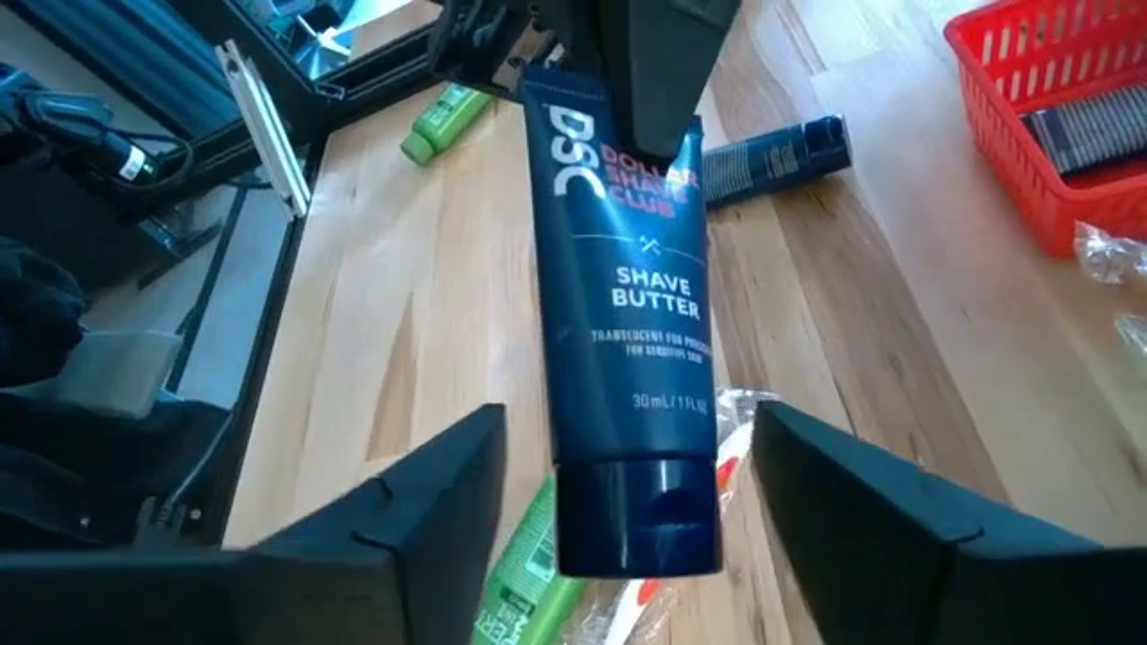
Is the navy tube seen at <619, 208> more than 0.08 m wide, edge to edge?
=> nope
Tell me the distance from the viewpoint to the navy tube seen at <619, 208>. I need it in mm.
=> Approximately 117 mm.
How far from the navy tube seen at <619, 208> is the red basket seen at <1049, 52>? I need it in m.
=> approx 0.268 m
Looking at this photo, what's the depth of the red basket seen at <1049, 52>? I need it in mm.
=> I'd estimate 261 mm.
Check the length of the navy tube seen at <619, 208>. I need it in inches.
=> Maybe 3.6 in.
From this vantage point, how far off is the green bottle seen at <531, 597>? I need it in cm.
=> 23.3 cm or so.
